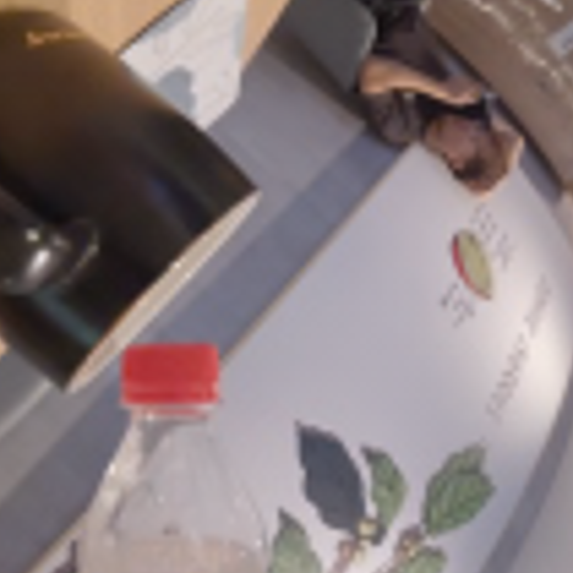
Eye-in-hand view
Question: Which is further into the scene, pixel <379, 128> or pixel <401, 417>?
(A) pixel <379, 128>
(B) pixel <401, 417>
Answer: A

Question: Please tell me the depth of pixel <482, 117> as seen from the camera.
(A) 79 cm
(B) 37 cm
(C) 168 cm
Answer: C

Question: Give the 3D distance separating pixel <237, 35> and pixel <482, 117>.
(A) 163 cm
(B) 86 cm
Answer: A

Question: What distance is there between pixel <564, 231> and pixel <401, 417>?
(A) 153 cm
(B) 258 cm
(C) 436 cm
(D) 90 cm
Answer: A

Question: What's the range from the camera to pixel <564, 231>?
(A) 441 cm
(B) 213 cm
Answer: B

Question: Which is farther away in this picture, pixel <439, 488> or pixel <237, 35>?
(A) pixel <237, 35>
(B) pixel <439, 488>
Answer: B

